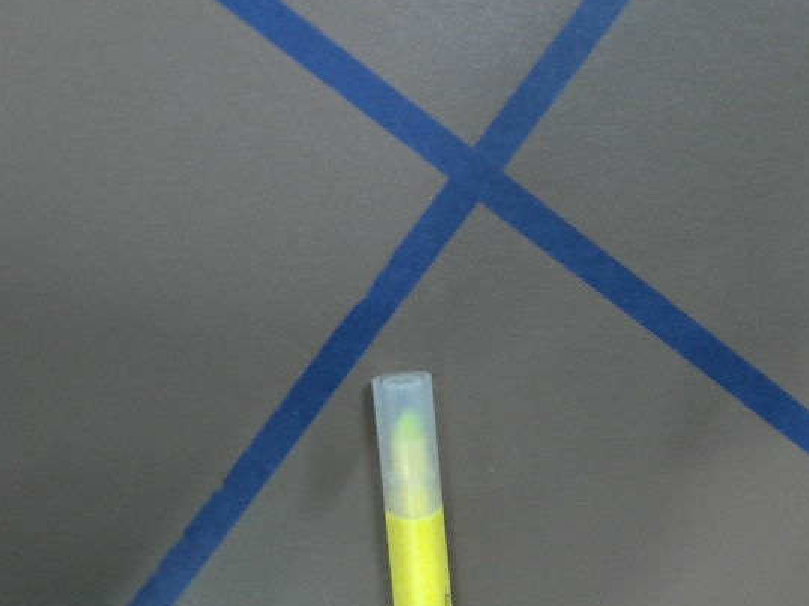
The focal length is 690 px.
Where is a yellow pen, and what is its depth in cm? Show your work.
Location: (405, 393)
Edges: (385, 510), (442, 504)
Apparent span = sqrt((442 - 385)^2 + (510 - 504)^2) = 57 px
Physical span: about 1.5 cm
Depth = focal length * physical span / apparent span = 690 * 1.5 / 57 = 18.2 cm
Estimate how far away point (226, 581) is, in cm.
19.1
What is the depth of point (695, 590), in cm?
20.1
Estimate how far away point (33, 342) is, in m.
0.182
